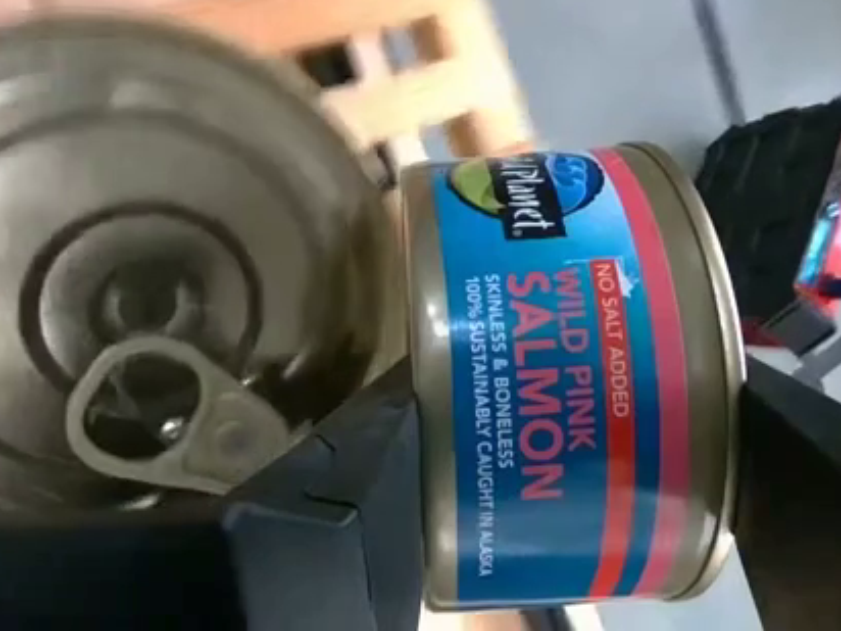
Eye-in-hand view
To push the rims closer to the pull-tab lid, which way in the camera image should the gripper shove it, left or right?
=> left
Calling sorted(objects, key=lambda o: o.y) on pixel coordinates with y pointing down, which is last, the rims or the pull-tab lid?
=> the rims
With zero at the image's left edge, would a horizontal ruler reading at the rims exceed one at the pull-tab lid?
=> yes
